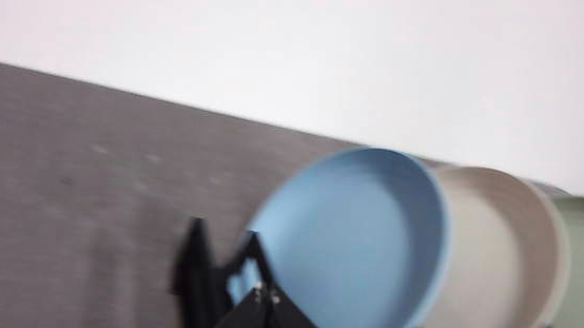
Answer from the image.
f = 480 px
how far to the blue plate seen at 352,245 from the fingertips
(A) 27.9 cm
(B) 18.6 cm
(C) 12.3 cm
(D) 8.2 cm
A
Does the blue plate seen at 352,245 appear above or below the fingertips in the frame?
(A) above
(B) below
A
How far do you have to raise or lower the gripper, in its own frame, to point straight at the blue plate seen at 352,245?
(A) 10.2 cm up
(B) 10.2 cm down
B
